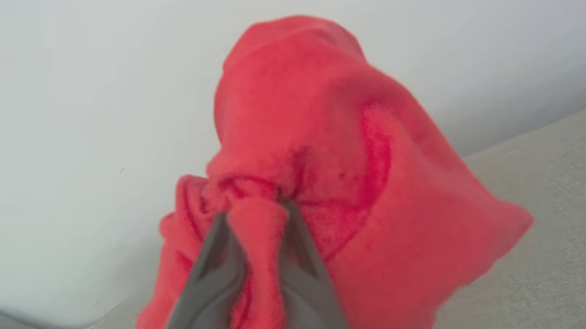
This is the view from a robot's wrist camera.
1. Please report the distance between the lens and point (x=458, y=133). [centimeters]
64.6
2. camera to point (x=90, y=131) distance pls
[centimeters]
47.5
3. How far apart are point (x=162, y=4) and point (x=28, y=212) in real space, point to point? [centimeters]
34.0
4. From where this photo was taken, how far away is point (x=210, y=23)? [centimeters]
42.3
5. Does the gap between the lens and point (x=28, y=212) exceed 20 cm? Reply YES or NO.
YES.
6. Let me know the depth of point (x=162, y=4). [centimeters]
39.7
